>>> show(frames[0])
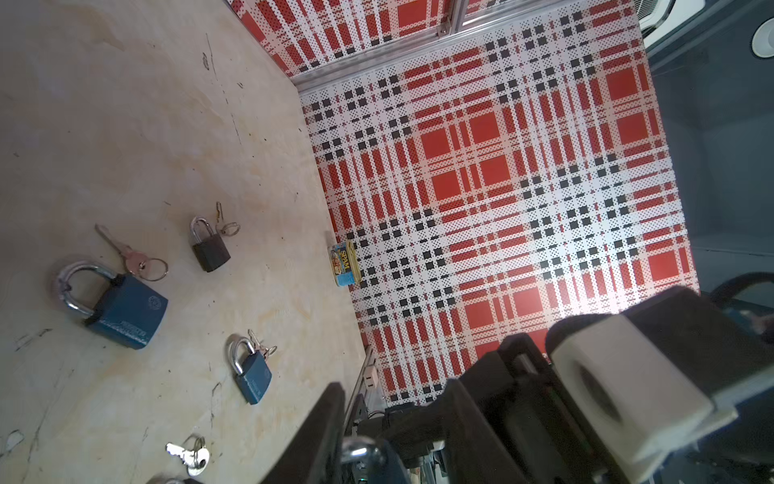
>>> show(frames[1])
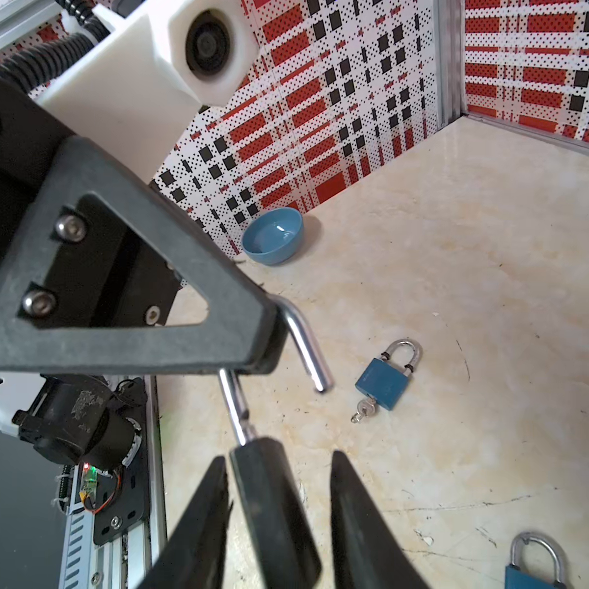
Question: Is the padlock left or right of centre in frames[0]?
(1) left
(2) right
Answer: 1

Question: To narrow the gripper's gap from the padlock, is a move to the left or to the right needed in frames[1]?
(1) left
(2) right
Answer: 2

